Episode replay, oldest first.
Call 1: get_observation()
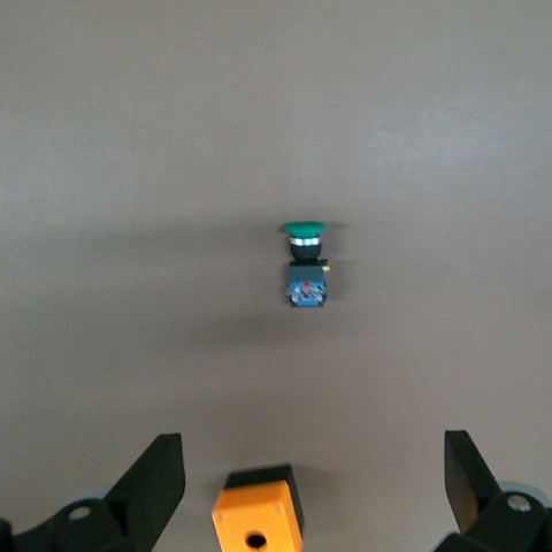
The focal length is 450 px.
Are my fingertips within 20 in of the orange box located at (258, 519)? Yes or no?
Yes.

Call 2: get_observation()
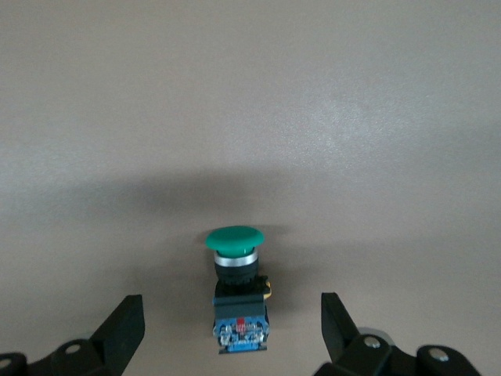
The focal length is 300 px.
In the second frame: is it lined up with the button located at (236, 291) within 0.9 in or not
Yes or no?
Yes.

